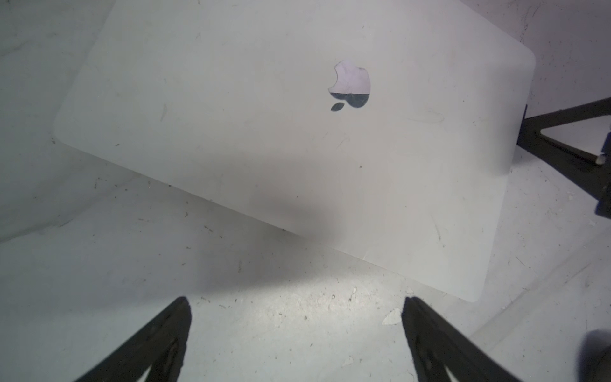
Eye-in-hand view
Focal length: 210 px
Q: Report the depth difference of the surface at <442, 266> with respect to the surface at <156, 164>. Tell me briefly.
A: The surface at <442, 266> sits 3.2 centimeters further back.
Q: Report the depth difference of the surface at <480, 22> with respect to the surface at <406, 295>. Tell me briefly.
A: The surface at <480, 22> sits 2.7 centimeters further back.
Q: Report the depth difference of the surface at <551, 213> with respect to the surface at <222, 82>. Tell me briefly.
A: The surface at <551, 213> sits 6.2 centimeters further back.
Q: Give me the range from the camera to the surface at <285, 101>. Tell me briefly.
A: 14.2 centimeters from the camera.
